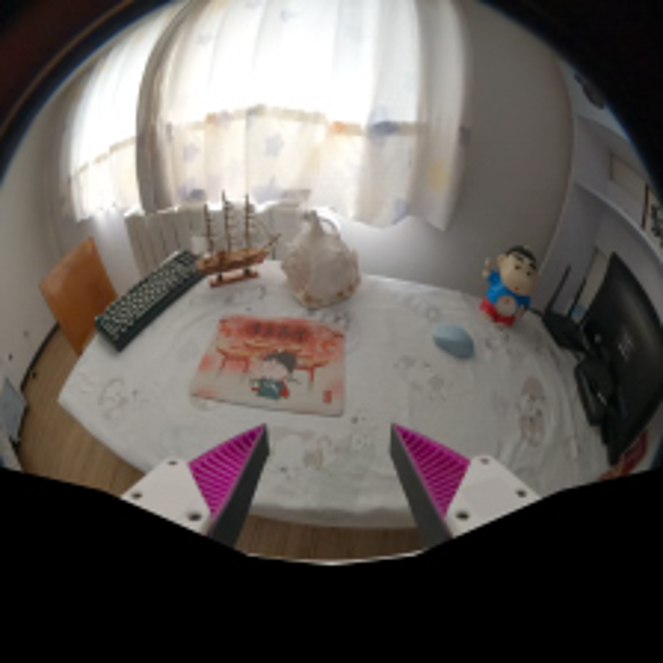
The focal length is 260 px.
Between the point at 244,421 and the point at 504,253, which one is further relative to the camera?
the point at 504,253

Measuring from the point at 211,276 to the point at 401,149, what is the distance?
59.9 cm

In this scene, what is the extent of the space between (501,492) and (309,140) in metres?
0.879

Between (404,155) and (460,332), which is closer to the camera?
(460,332)

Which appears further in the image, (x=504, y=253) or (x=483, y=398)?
(x=504, y=253)

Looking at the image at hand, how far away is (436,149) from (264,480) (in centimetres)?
88.4

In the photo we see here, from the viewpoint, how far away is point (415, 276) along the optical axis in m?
0.945

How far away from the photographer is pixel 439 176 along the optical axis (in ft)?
2.023

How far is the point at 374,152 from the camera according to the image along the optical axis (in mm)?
557

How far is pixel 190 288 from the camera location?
57.2cm

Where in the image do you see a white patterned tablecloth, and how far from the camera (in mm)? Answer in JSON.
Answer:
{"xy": [386, 409], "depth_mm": 407}

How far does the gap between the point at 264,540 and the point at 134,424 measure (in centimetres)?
92.9

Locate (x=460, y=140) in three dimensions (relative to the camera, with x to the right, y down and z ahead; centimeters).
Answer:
(35.0, -51.8, 49.0)

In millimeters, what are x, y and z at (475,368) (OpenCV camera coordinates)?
(305, 81, 488)

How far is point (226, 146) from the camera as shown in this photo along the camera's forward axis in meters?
0.614

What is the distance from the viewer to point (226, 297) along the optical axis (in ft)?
1.853

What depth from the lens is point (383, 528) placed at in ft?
0.975

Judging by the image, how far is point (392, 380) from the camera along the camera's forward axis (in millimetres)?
452
